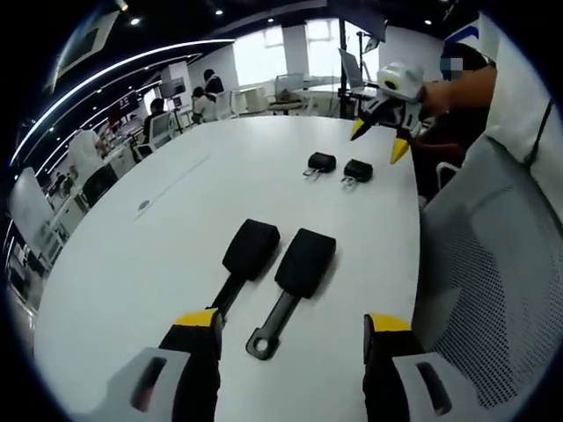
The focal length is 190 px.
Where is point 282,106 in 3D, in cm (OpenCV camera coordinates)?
(-11.6, -168.6, 226.8)

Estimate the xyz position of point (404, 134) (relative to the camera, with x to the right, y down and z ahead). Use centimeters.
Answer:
(19.4, -15.7, 24.9)

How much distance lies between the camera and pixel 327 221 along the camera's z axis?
0.898 feet

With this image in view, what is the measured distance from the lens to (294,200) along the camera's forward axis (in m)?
0.310

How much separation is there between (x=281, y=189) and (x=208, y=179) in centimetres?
19.0

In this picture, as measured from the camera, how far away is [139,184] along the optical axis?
469mm

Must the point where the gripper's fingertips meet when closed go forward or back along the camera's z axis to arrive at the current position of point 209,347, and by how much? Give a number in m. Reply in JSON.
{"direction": "back", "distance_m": 0.057}

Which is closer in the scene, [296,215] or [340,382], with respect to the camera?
[340,382]

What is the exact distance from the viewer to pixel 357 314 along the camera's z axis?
0.581 ft

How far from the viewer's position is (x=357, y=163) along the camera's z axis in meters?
0.338

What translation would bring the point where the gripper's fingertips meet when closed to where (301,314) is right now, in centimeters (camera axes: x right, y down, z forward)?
(0.8, 3.7, 6.9)

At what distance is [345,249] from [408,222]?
12.3cm

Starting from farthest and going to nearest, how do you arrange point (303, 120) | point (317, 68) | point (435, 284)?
1. point (317, 68)
2. point (303, 120)
3. point (435, 284)

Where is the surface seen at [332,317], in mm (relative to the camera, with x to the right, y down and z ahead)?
(45, 98, 178)

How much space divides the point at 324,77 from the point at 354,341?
4.310 m

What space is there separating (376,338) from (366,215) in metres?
0.227

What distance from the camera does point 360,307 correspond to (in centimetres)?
18.2

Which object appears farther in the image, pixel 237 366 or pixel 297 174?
pixel 297 174

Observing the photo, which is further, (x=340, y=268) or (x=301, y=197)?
(x=301, y=197)

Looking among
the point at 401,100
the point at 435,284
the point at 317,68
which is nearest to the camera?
the point at 435,284

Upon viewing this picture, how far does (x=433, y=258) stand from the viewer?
0.205 metres

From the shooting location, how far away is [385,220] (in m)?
0.264

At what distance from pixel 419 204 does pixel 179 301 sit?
0.414 meters

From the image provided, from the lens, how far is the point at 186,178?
0.419 m

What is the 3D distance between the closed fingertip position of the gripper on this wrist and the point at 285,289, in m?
0.073

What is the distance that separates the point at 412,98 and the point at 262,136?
1.508ft

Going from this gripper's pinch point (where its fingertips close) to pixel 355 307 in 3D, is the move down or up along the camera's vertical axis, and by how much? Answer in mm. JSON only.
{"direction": "down", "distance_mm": 32}
